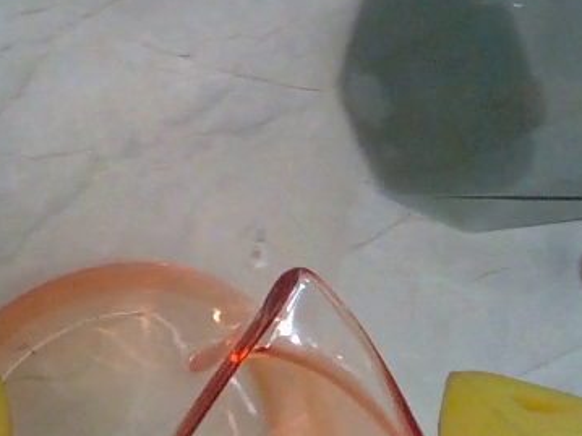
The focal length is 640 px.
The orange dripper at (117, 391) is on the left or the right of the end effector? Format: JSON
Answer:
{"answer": "left"}
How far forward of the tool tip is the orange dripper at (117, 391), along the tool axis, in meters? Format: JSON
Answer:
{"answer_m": 0.054}
